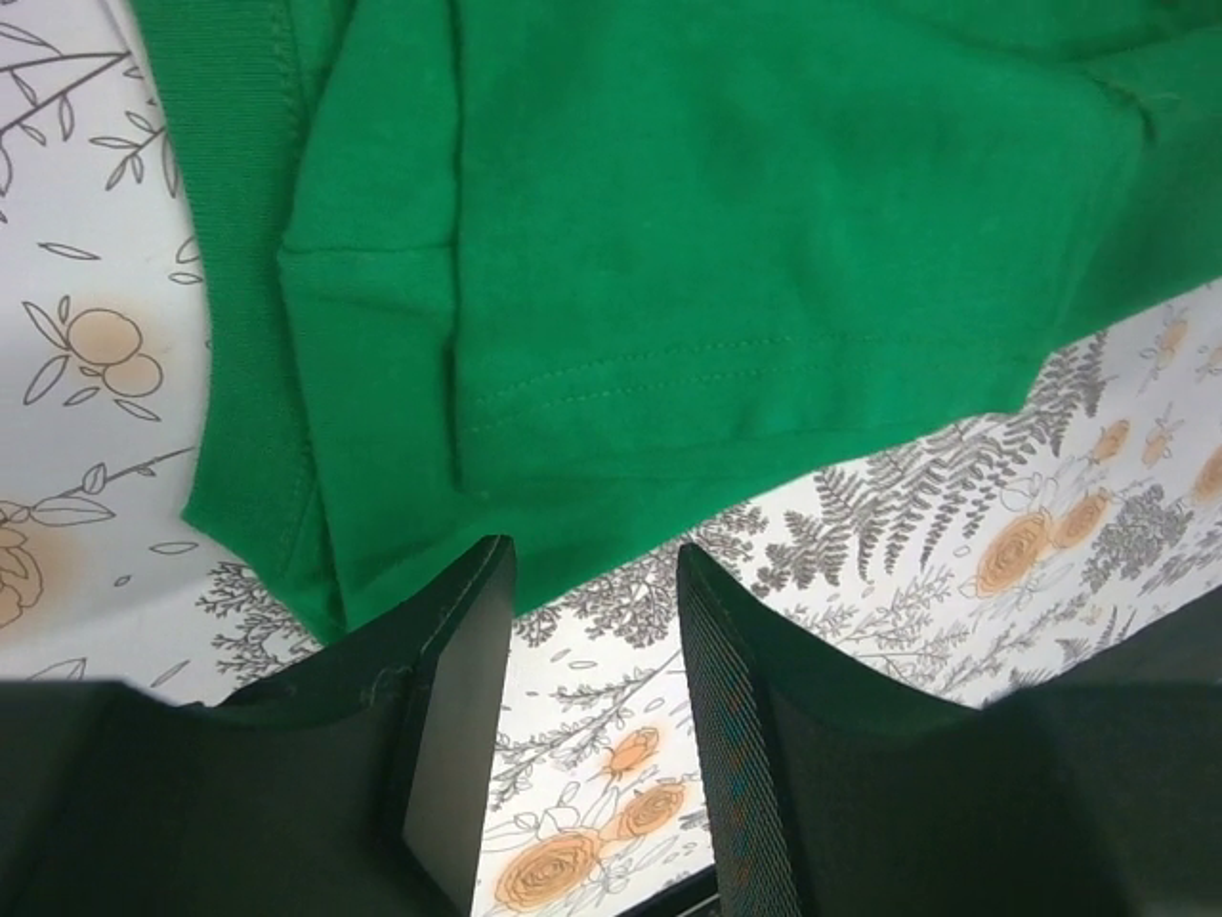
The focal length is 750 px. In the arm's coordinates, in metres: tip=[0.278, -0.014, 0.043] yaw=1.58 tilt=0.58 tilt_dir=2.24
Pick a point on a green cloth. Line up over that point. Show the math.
Green cloth: pixel (569, 276)
Where the gripper would land: (571, 533)
Error right in the image ≈ 0.002 m
Error up in the image ≈ 0.053 m
Image right, in the arm's axes = (cos(yaw), sin(yaw)) = (cos(1.58), sin(1.58)) = (-0.009, 1.000)
Image up, in the arm's axes = (-sin(yaw), cos(yaw)) = (-1.000, -0.009)
Move = error right × image right + error up × image up = 0.002 × (-0.009, 1.000) + 0.053 × (-1.000, -0.009) = (-0.053, 0.002) m
New position = tip + move = (0.278, -0.014) + (-0.053, 0.002) = (0.225, -0.012) m
Length of the move = √((-0.053)² + 0.002²) = 0.053 m
Lined up already (within 0.02 m)? 0.053 ≥ 0.02, so no
